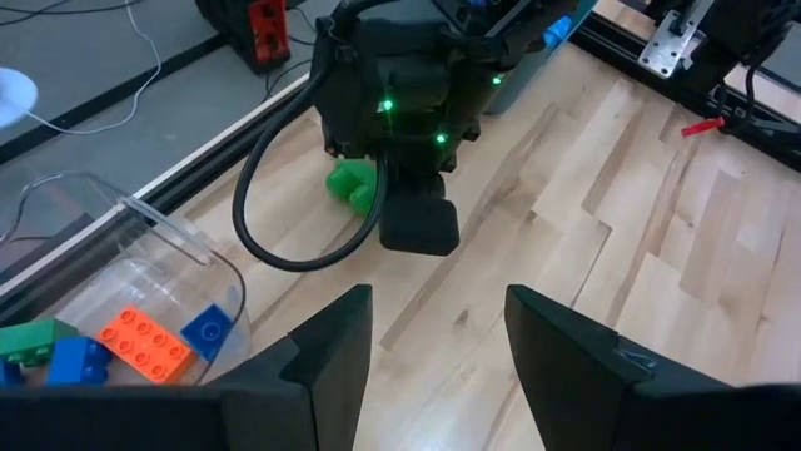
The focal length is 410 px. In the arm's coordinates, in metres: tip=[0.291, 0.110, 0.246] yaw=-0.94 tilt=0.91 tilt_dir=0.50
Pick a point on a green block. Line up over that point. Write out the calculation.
Green block: pixel (29, 338)
Spot straight below the gripper: (364, 418)
Gap right in the picture ≈ -0.250 m
Gap up in the picture ≈ 0.045 m
Picture right, in the arm's axes = (cos(yaw), sin(yaw)) = (cos(-0.94), sin(-0.94)) = (0.590, -0.808)
Picture up, in the arm's axes = (-sin(yaw), cos(yaw)) = (0.808, 0.590)
Move = gap right × picture right + gap up × picture up = -0.250 × (0.590, -0.808) + 0.045 × (0.808, 0.590) = (-0.111, 0.229) m
Goal = tip + move = (0.291, 0.110) + (-0.111, 0.229) = (0.180, 0.339) m
Distance to move = √((-0.111)² + 0.229²) = 0.254 m
Lined up before moving (within 0.02 m)? 0.254 ≥ 0.02, so no
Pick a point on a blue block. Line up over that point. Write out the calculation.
Blue block: pixel (204, 332)
Spot straight below the gripper: (364, 418)
Gap right in the picture ≈ -0.130 m
Gap up in the picture ≈ 0.055 m
Picture right, in the arm's axes = (cos(yaw), sin(yaw)) = (cos(-0.94), sin(-0.94)) = (0.590, -0.808)
Picture up, in the arm's axes = (-sin(yaw), cos(yaw)) = (0.808, 0.590)
Move = gap right × picture right + gap up × picture up = -0.130 × (0.590, -0.808) + 0.055 × (0.808, 0.590) = (-0.032, 0.137) m
Goal = tip + move = (0.291, 0.110) + (-0.032, 0.137) = (0.259, 0.247) m
Distance to move = √((-0.032)² + 0.137²) = 0.141 m
Lined up before moving (within 0.02 m)? 0.141 ≥ 0.02, so no
